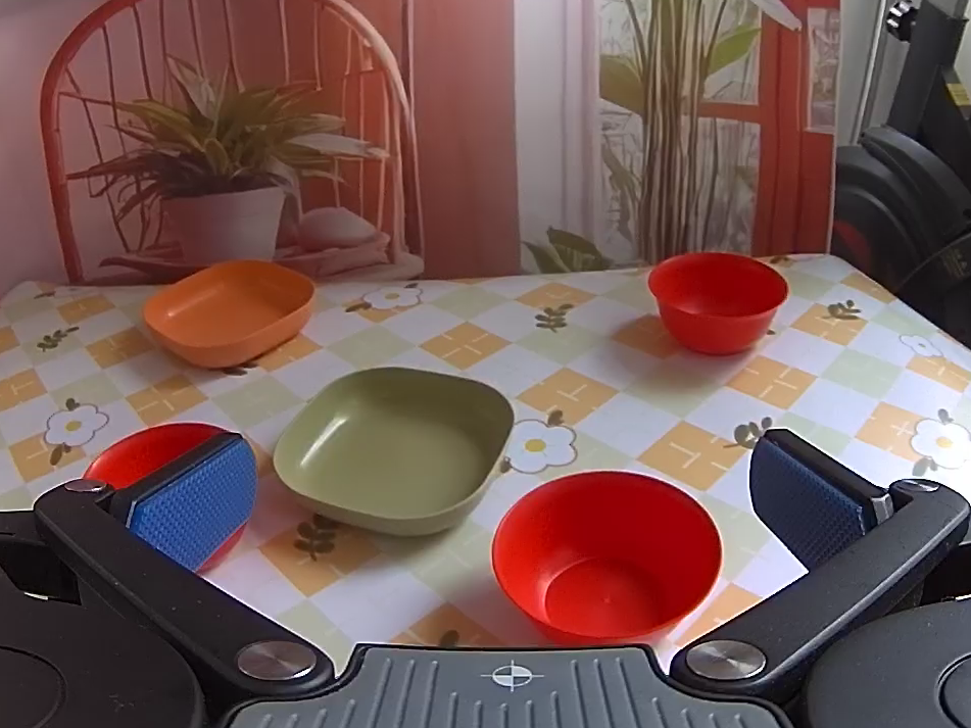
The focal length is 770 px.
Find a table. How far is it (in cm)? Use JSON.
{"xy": [845, 414], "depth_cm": 53.1}
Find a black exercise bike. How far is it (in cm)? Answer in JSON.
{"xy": [968, 117], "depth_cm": 77.7}
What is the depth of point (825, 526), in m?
0.10
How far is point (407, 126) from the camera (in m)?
0.82
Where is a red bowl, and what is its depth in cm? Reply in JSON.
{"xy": [605, 553], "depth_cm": 42.2}
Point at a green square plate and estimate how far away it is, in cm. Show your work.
Location: (396, 459)
Opposite edges: (289, 422), (494, 474)
Apparent size = √((494 − 289)² + (474 − 422)²) = 211 px
Actual size ≈ 14.7 cm
Distance from the camera = focal length × actual size ÷ apparent size = 770 × 14.7 ÷ 211 = 53.6 cm
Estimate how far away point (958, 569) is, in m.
0.08
